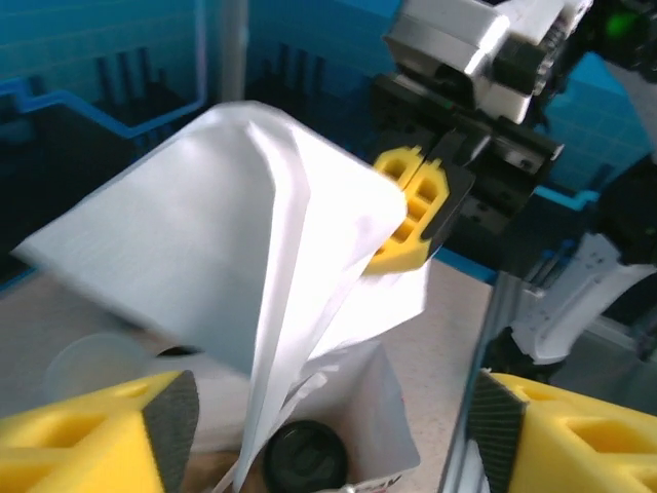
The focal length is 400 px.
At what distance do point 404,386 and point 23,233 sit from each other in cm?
67.1

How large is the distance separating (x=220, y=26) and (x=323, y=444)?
2.716 ft

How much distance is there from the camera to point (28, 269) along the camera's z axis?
0.68m

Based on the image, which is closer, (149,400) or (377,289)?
(149,400)

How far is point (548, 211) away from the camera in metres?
0.77

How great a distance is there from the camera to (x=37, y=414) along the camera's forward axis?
0.07 metres

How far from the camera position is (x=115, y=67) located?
0.67m

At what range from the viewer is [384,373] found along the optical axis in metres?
0.36

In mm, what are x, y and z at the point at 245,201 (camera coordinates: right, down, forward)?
(-22, -12, 109)

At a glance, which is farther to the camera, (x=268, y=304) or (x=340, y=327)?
(x=340, y=327)

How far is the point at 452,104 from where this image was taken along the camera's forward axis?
195mm

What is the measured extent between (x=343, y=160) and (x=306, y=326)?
0.06 metres

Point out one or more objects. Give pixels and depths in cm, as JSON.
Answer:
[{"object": "takeout coffee", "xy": [303, 456], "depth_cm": 40.8}]

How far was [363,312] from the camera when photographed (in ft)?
0.73

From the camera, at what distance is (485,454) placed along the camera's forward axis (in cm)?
8.6

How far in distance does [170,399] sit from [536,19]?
0.16m

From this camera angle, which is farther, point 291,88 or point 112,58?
point 291,88

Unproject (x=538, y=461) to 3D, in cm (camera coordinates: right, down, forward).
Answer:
(3.4, 3.5, 6.4)
